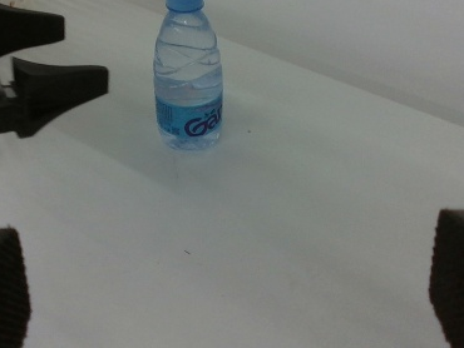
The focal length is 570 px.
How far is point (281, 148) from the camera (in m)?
0.574
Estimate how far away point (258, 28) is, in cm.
76.1
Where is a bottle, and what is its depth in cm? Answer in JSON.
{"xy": [188, 73], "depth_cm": 51.0}
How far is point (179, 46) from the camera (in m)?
0.502
